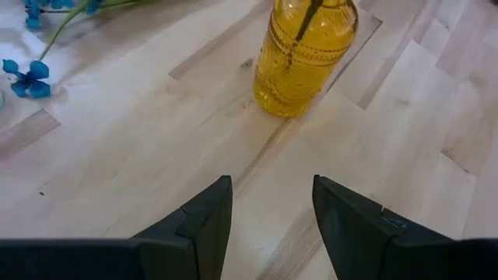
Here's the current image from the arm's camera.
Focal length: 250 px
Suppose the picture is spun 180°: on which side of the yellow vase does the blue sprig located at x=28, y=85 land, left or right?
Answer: right
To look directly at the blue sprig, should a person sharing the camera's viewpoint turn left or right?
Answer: left
